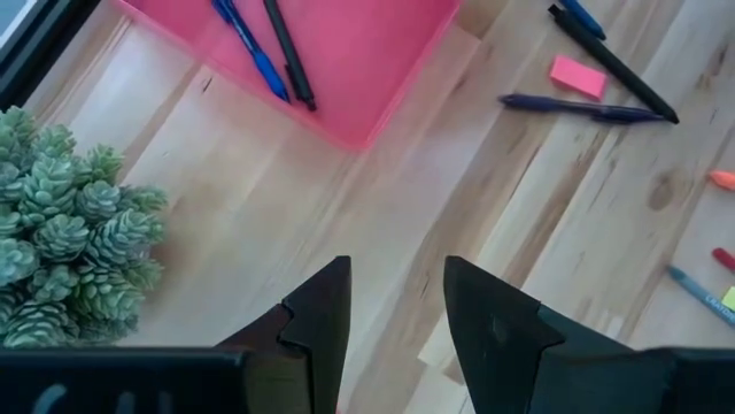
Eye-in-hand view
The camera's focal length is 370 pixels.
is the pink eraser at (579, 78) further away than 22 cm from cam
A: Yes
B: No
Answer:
A
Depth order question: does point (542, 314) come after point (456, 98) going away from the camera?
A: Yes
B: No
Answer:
B
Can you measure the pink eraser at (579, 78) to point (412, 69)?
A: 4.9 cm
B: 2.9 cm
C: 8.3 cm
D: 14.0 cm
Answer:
D
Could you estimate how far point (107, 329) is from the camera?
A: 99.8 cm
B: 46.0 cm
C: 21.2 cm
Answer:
C
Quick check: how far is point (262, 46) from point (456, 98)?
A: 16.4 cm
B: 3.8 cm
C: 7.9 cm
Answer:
A
